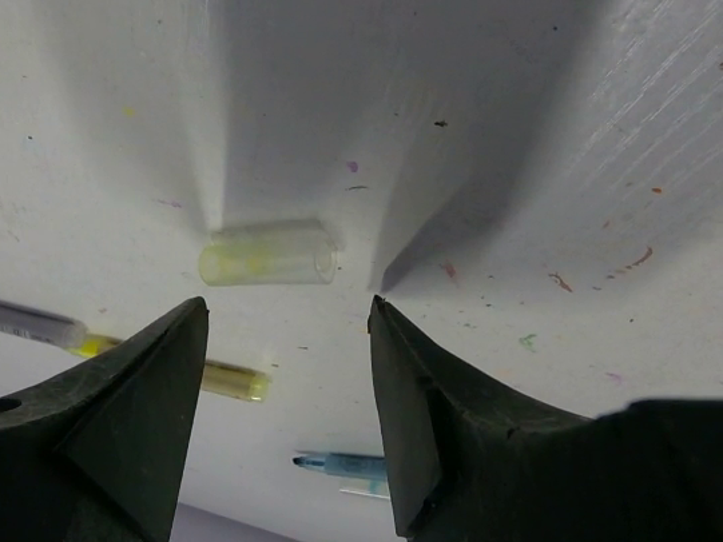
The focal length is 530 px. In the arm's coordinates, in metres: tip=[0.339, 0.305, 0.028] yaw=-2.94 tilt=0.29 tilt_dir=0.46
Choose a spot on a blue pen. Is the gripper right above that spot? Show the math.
Blue pen: pixel (368, 467)
Spot straight below the gripper: (299, 278)
Error right in the picture ≈ 0.037 m
Error up in the picture ≈ -0.171 m
Picture right, in the arm's axes = (cos(yaw), sin(yaw)) = (cos(-2.94), sin(-2.94)) = (-0.980, -0.200)
Picture up, in the arm's axes = (-sin(yaw), cos(yaw)) = (0.200, -0.980)
Move = error right * picture right + error up * picture up = 0.037 * (-0.980, -0.200) + (-0.171) * (0.200, -0.980) = (-0.070, 0.160) m
New position = tip + move = (0.339, 0.305) + (-0.070, 0.160) = (0.269, 0.465) m
Length of the move = sqrt((-0.070)^2 + 0.160^2) = 0.175 m
Lined up (within 0.02 m)? 0.175 >= 0.02, so no
